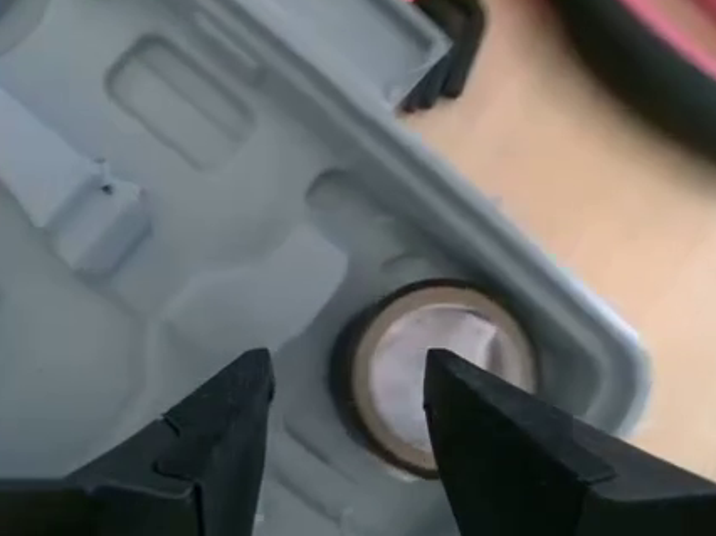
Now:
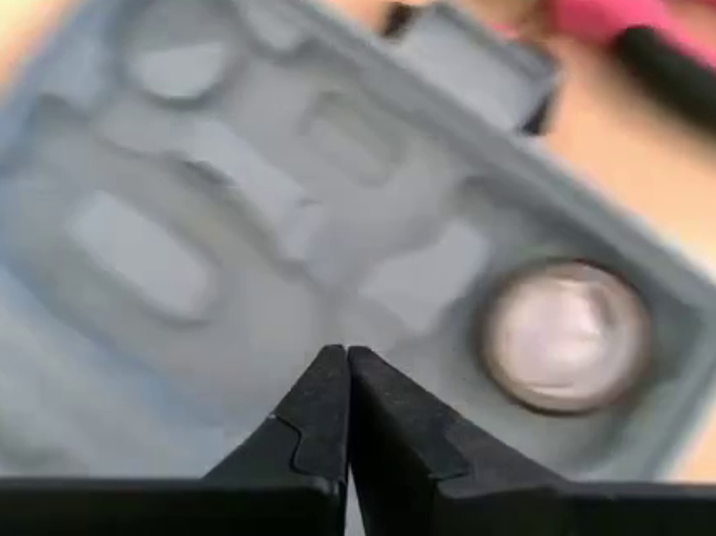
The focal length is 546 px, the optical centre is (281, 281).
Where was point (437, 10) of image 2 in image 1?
out of view
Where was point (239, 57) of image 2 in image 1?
out of view
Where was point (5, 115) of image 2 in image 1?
out of view
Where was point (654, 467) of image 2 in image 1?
hidden
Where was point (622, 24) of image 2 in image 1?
out of view
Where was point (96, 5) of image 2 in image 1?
out of view
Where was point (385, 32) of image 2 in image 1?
out of view
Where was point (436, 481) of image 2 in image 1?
on the gripper
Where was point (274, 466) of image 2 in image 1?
on the gripper
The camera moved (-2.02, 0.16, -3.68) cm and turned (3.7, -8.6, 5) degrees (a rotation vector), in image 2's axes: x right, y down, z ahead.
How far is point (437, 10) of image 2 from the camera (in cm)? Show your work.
Same point in image 1: out of view, so can't triangulate
Depth: about 16.8 cm
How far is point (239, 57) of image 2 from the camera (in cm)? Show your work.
Same point in image 1: out of view, so can't triangulate
Depth: about 17.8 cm
